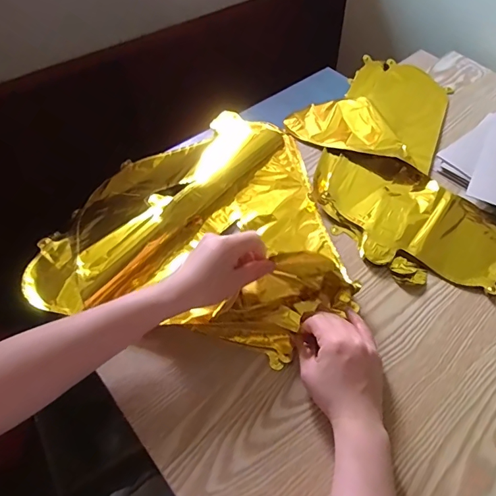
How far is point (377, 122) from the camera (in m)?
0.68
